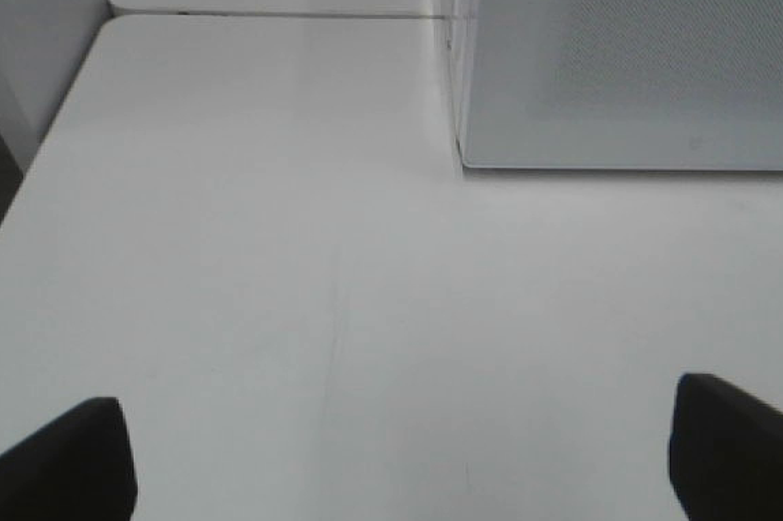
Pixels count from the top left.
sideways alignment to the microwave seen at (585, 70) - Right by 135 mm.
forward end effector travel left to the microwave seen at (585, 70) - 401 mm.
